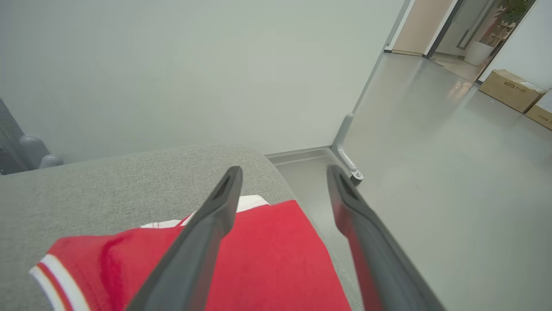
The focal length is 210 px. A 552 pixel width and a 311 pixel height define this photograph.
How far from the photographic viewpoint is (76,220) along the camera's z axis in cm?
21.4

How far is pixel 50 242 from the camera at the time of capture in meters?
0.192

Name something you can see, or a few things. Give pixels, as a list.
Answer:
- red garment [267,258]
- floor [453,173]

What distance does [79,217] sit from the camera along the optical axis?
0.712ft

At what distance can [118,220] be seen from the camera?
0.224 metres
